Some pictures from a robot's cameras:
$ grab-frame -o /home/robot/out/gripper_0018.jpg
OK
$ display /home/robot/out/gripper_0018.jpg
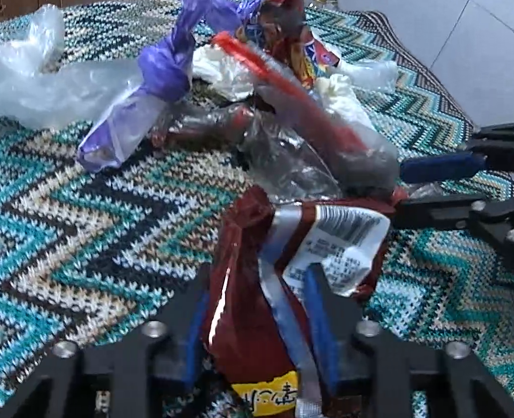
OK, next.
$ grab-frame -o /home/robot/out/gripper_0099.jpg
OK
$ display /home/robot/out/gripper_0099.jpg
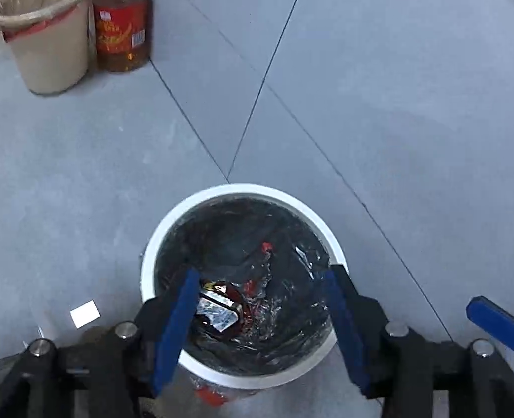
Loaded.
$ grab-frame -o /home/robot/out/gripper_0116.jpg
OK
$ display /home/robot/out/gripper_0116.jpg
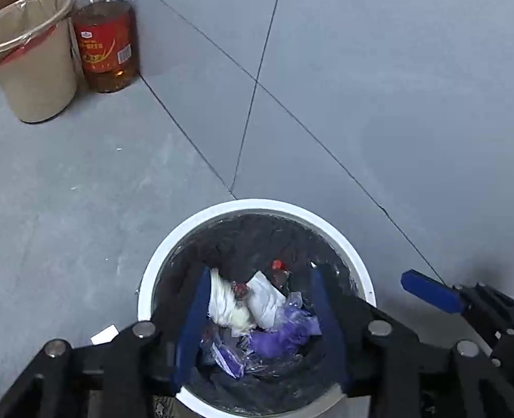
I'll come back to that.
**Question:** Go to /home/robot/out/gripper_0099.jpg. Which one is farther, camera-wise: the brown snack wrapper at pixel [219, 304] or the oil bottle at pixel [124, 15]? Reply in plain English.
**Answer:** It would be the oil bottle.

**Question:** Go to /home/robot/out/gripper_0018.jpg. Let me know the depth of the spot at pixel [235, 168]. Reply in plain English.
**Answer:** 17.3 cm or so.

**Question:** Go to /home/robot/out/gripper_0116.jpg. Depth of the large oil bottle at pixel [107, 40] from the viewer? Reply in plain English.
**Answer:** Approximately 59.7 cm.

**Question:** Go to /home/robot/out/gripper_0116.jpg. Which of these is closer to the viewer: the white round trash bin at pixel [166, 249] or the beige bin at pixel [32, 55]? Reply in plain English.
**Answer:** The white round trash bin is nearer the lens.

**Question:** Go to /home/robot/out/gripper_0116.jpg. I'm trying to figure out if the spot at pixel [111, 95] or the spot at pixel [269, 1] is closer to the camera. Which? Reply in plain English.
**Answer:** It looks like the spot at pixel [269, 1] is nearer.

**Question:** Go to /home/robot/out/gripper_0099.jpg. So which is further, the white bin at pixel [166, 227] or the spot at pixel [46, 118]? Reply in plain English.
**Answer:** Farther: the spot at pixel [46, 118]

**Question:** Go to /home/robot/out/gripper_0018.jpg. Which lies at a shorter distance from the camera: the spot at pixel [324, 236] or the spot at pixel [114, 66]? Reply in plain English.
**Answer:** The spot at pixel [324, 236] is nearer the lens.

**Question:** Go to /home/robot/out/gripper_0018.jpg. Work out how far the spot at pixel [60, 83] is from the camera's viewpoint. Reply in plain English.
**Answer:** Maybe 12.9 cm.

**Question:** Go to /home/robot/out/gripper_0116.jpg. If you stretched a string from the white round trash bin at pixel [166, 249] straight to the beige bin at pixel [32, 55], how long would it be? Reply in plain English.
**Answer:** approx 56.4 cm

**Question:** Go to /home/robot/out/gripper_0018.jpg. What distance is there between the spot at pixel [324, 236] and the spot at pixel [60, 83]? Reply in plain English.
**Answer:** My estimate is 15.2 cm.

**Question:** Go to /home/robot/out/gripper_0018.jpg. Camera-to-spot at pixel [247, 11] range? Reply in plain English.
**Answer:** 23.8 cm from the camera.

